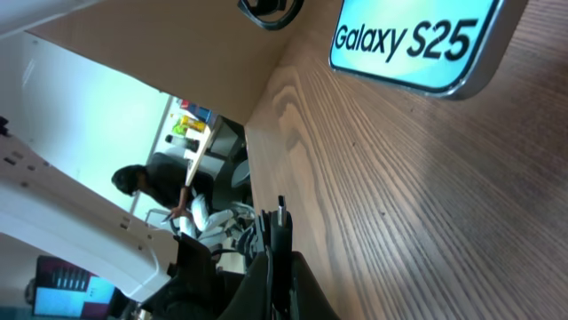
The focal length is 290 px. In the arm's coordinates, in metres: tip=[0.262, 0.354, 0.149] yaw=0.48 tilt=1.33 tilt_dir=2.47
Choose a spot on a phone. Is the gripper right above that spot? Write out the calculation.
Phone: at (424, 45)
Where the gripper would land: (526, 316)
Gap right in the image ≈ 0.068 m, after correcting for the viewing angle (in raw pixels, the point is left of the landing spot)
Gap up in the image ≈ 0.035 m
Image right, in the arm's axes = (cos(yaw), sin(yaw)) = (cos(0.48), sin(0.48)) = (0.887, 0.462)
Image up, in the arm's axes = (-sin(yaw), cos(yaw)) = (-0.462, 0.887)
Move = gap right * image right + gap up * image up = 0.068 * (0.887, 0.462) + 0.035 * (-0.462, 0.887) = (0.044, 0.062) m
Target = tip + move = (0.262, 0.354) + (0.044, 0.062) = (0.306, 0.416) m
Length of the move = sqrt(0.044^2 + 0.062^2) = 0.076 m
Lined up (within 0.02 m)? 0.076 >= 0.02, so no
